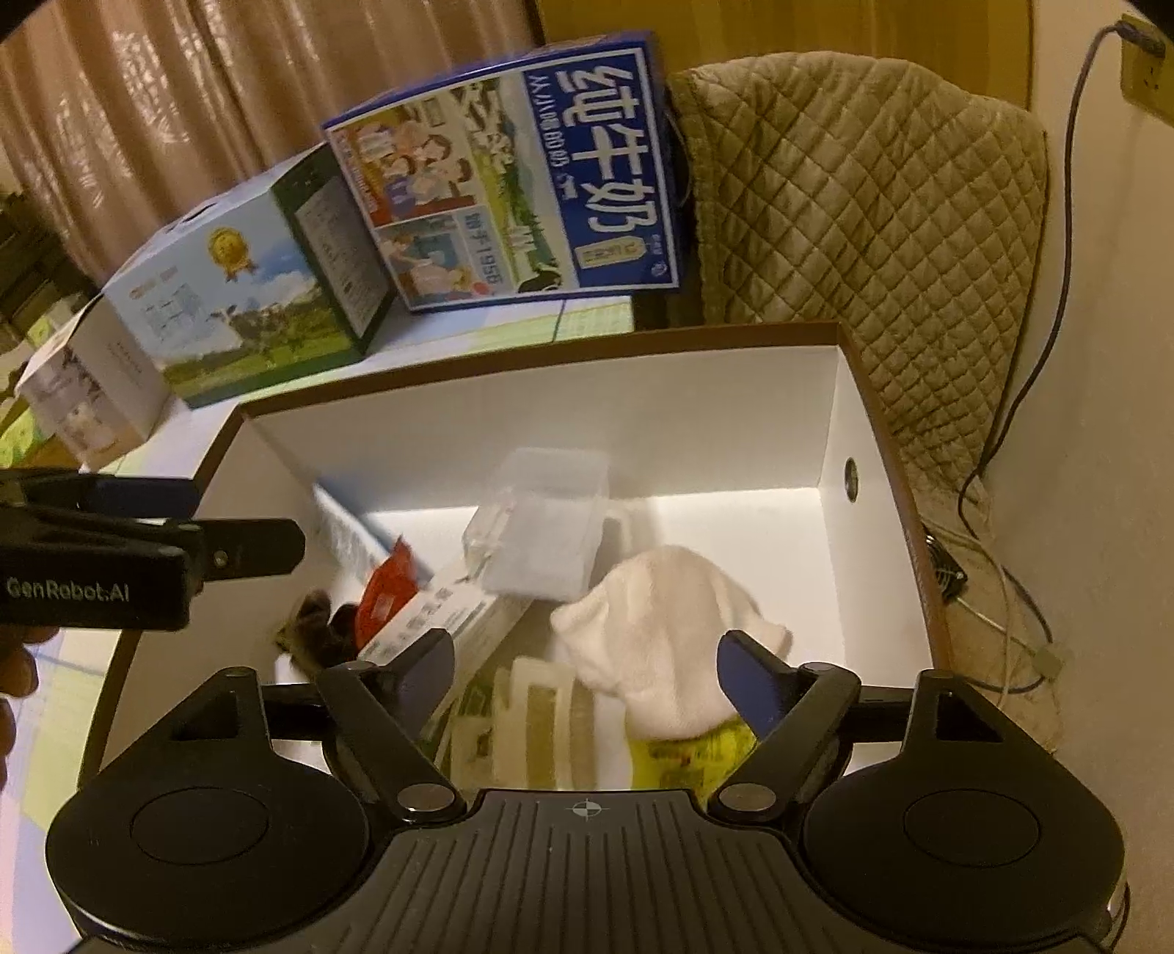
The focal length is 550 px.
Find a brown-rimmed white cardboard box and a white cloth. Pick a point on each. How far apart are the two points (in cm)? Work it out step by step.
Brown-rimmed white cardboard box: pixel (731, 435), depth: about 27.4 cm
White cloth: pixel (642, 637), depth: about 22.5 cm
Difference in the image plane: about 10.5 cm
Depth difference = 27.4 - 22.5 = 4.9 cm
Straight-line distance = sqrt(difference in the image plane^2 + depth difference^2) = sqrt(10.5^2 + 4.9^2) = 11.6 cm
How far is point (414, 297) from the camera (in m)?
0.498
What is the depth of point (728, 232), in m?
0.437
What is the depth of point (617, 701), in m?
0.252
